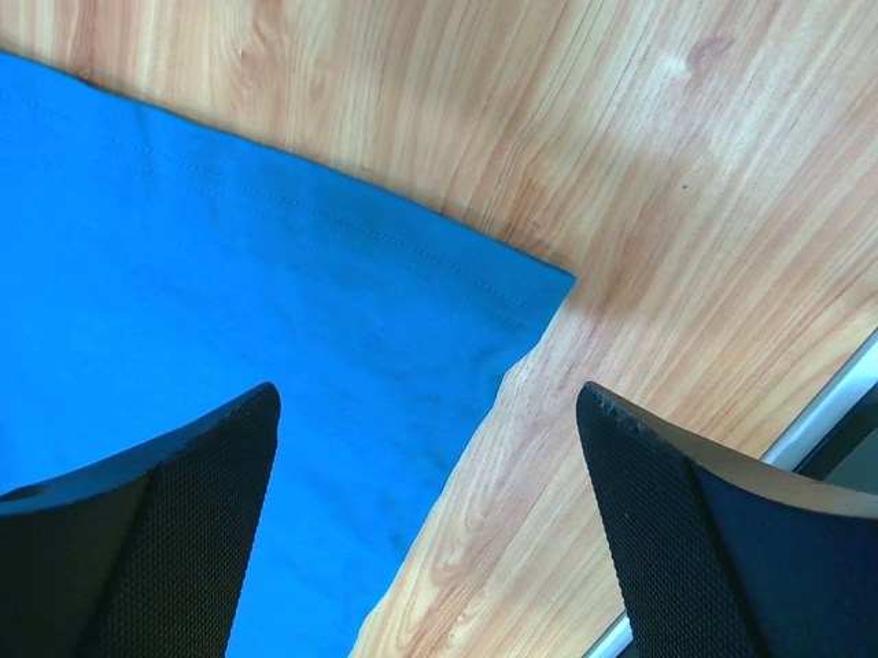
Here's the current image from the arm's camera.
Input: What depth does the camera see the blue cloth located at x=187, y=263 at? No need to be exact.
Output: 7 inches
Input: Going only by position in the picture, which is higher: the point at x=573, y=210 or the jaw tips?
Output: the point at x=573, y=210
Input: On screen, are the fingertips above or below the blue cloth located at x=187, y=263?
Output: below
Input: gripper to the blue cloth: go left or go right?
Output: left
